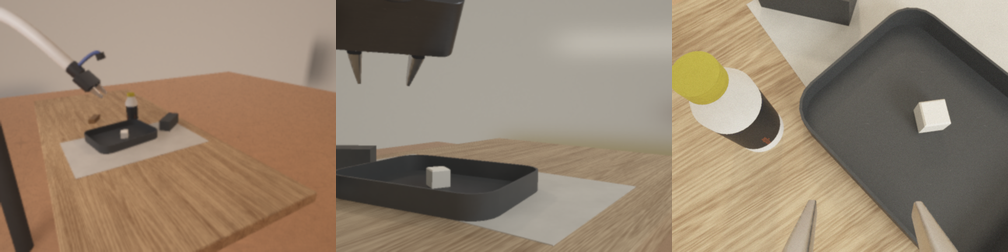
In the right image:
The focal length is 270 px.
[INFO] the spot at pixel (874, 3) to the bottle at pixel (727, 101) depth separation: 14.2 centimeters
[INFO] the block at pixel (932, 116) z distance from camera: 24.6 centimeters
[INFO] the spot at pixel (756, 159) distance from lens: 26.8 centimeters
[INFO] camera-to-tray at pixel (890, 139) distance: 26.6 centimeters
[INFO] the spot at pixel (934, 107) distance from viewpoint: 24.8 centimeters
